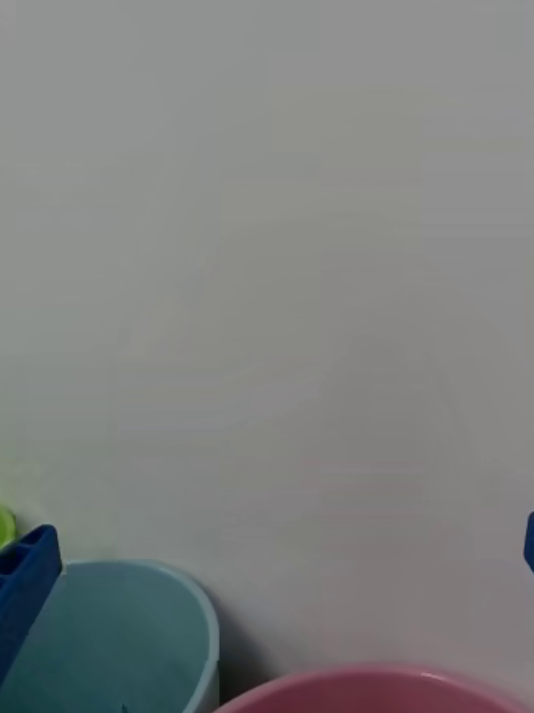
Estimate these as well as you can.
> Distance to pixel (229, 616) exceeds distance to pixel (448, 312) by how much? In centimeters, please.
The extra depth of pixel (229, 616) over pixel (448, 312) is 11.4 centimetres.
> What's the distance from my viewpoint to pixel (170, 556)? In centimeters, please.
The depth of pixel (170, 556) is 33.3 centimetres.
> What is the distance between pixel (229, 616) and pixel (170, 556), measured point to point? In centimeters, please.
Going straight from pixel (229, 616) to pixel (170, 556) covers 4.4 centimetres.
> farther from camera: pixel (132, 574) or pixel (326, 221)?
Seen from the camera, of pixel (132, 574) and pixel (326, 221) the further one is pixel (132, 574).
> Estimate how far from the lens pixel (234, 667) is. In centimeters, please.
Measured from the camera, pixel (234, 667) is 33.1 centimetres away.
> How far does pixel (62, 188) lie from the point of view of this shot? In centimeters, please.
In this image, the depth of pixel (62, 188) is roughly 29.9 centimetres.
